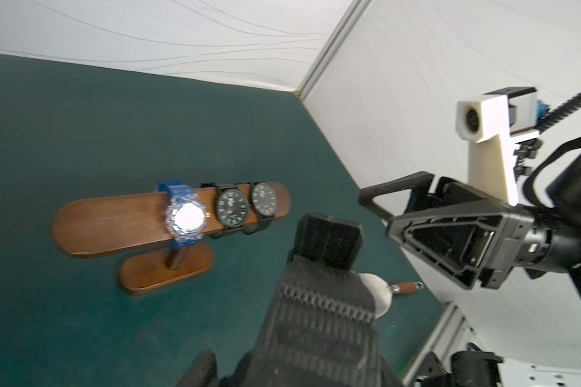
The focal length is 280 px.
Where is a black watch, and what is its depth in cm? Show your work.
Position in the image: (261, 194)
Endpoints: (258, 231), (266, 182)
Span in the image = sqrt((266 - 258)^2 + (231 - 182)^2) = 50 px
Physical span: about 5.6 cm
Depth = focal length * physical span / span in the image = 280 * 5.6 / 50 = 31.4 cm
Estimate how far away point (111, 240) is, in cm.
23.1
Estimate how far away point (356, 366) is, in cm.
7.2
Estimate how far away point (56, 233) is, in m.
0.21
